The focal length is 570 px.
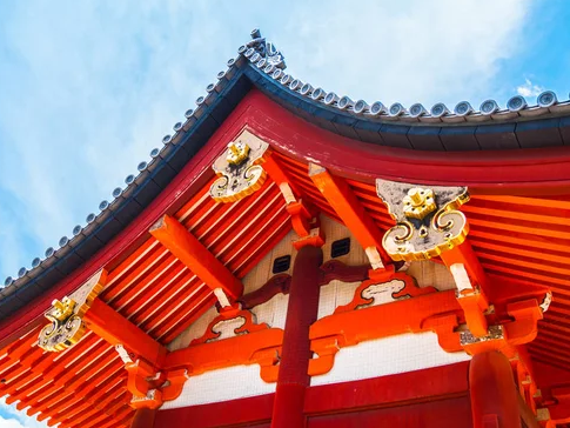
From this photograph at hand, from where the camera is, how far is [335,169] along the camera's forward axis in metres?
5.49

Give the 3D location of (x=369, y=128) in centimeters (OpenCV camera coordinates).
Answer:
(75, -76, 512)

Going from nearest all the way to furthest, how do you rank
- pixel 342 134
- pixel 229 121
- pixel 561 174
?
pixel 561 174
pixel 342 134
pixel 229 121

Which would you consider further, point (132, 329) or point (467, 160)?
point (132, 329)

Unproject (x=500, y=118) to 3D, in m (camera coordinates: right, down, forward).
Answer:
(1.58, -0.70, 4.23)

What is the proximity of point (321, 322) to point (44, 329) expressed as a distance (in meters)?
3.21

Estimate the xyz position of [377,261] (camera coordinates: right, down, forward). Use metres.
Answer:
(1.06, 0.55, 6.54)

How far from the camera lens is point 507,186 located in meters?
4.33

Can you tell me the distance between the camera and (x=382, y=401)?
18.4ft

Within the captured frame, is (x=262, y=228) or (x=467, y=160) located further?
(x=262, y=228)

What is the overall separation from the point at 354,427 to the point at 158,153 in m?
3.78

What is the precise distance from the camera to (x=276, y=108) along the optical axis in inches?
253

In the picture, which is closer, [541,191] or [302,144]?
[541,191]

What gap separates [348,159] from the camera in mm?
5427

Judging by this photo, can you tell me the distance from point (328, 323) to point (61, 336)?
3.00 m

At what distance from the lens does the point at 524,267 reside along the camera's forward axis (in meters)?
5.29

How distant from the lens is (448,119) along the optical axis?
4.58 meters

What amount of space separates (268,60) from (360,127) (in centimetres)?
231

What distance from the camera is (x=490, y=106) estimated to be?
4321mm

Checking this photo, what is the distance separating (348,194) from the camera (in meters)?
6.02

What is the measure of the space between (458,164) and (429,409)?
2.38m

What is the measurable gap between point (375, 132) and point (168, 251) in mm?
3525

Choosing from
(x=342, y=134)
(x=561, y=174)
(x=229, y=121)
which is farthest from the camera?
(x=229, y=121)
